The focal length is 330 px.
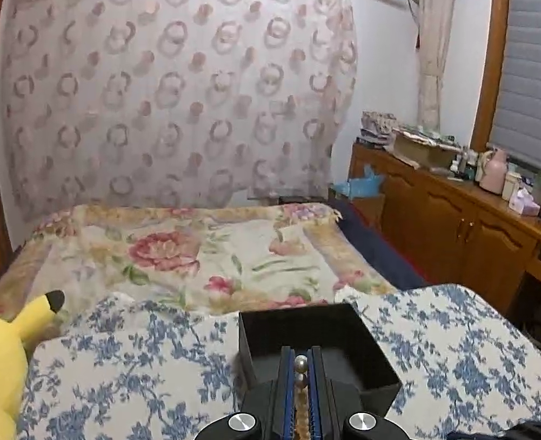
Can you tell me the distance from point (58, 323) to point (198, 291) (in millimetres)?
404

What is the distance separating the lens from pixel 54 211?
1837mm

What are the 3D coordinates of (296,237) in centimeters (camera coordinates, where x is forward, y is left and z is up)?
(130.1, -10.1, -6.6)

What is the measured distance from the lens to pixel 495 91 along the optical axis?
161.8 cm

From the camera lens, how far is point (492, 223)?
1.28 meters

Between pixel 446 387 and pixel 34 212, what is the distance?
2.31m

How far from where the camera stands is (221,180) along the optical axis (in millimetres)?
2169

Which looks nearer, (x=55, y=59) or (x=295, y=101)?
(x=55, y=59)

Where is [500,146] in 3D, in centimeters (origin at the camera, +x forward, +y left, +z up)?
(164.5, -137.0, 50.8)

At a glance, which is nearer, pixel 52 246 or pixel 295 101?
pixel 52 246

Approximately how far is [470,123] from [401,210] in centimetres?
76.7

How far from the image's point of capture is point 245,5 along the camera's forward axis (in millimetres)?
1764

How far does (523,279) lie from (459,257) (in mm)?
383

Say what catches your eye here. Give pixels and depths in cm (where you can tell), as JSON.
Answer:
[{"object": "wooden cabinet", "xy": [491, 225], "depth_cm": 128.6}, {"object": "floral bed", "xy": [193, 252], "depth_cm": 112.6}, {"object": "pearl necklace", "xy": [301, 424]}]

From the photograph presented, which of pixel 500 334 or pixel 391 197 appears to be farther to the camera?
pixel 391 197

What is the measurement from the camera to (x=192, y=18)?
67.29 inches

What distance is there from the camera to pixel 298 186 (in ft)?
7.63

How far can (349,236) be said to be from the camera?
1350 millimetres
